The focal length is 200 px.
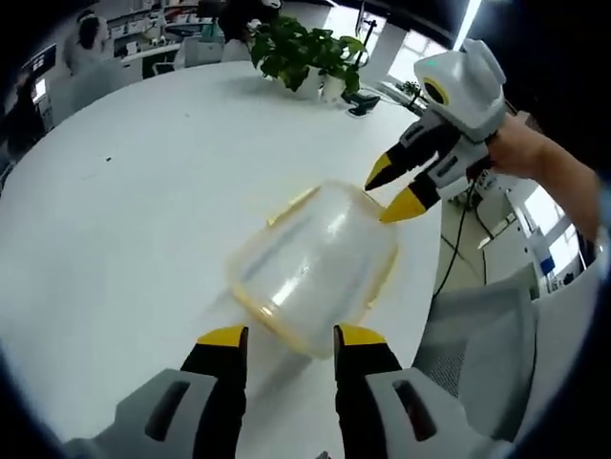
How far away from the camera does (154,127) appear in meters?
0.308

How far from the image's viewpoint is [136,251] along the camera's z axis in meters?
0.181

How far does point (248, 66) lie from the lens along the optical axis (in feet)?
2.479

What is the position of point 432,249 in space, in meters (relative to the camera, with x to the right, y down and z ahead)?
(0.256, 0.033, 0.330)

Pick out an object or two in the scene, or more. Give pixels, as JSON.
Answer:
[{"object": "clear container", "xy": [315, 263]}]

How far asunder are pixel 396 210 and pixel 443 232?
6.917ft

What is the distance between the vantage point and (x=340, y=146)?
42.9cm

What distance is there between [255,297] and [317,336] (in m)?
0.077

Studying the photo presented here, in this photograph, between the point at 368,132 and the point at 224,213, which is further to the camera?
the point at 368,132

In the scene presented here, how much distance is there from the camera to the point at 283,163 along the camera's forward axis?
13.13 inches

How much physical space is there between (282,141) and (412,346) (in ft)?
1.375

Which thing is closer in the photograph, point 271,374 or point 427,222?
point 271,374

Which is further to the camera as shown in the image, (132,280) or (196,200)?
(196,200)

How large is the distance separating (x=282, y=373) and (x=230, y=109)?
0.527 metres

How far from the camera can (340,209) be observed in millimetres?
310

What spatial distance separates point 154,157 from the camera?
26.4cm

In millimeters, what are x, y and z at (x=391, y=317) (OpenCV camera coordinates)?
(119, 112, 228)

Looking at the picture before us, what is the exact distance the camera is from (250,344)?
171 mm
